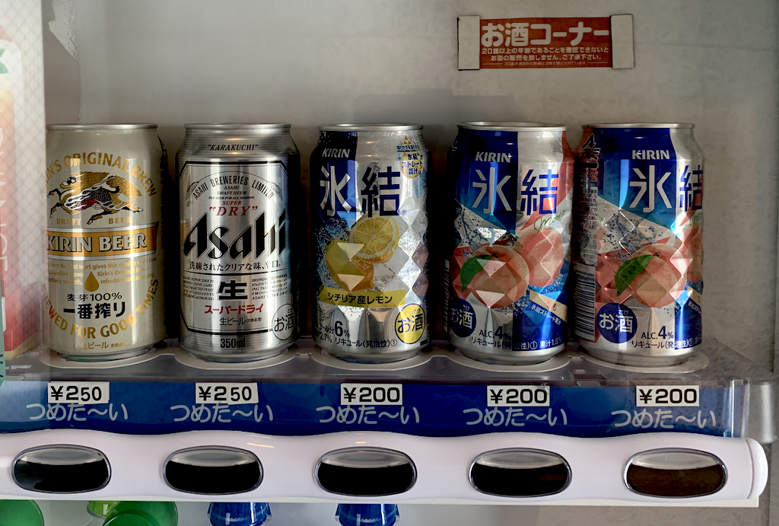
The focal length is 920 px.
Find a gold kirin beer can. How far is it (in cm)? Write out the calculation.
Pixel: (104, 240)
Edge pixels: (100, 360), (104, 124)
Apparent span = √((104 − 100)² + (360 − 124)²) = 236 px
Physical span ≈ 12.1 cm
Depth = focal length × physical span ÷ apparent span = 920 × 12.1 ÷ 236 = 47.2 cm
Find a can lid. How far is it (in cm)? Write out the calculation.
Pixel: (103, 125)
Edge pixels: (46, 126), (156, 125)
Apparent span = √((156 − 46)² + (126 − 125)²) = 110 px
Physical span ≈ 5.6 cm
Depth = focal length × physical span ÷ apparent span = 920 × 5.6 ÷ 110 = 46.8 cm
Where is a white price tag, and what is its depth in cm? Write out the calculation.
Pixel: (518, 396)
Edge pixels: (487, 396), (549, 396)
Apparent span = 549 − 487 = 62 px
Physical span ≈ 3.1 cm
Depth = focal length × physical span ÷ apparent span = 920 × 3.1 ÷ 62 = 46.0 cm
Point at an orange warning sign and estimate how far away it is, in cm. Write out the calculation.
Pixel: (545, 43)
Edge pixels: (481, 43), (610, 41)
Apparent span = √((610 − 481)² + (43 − 41)²) = 129 px
Physical span ≈ 7.5 cm
Depth = focal length × physical span ÷ apparent span = 920 × 7.5 ÷ 129 = 53.5 cm
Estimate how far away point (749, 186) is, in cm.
53.5
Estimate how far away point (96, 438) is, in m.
0.460
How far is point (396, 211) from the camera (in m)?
0.467
